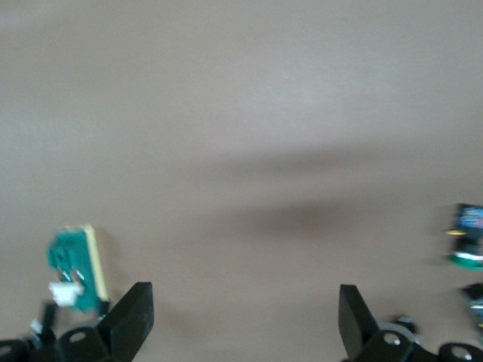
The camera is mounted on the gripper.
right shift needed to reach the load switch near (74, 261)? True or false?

False

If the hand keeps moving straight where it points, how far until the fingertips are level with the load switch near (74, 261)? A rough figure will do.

11 in

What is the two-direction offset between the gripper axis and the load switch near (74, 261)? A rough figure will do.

Left by 10 in, down by 4 in

